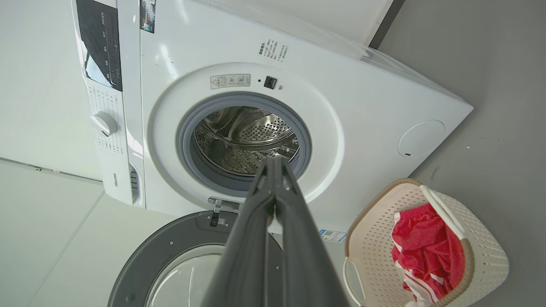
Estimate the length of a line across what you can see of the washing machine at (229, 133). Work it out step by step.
Real size ~ 87.9 cm
Edges: (97, 152), (463, 100)
Apparent size = sqrt((463 - 97)**2 + (152 - 100)**2) = 370 px
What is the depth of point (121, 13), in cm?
34.7
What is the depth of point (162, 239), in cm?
56.1
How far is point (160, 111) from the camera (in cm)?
46.7
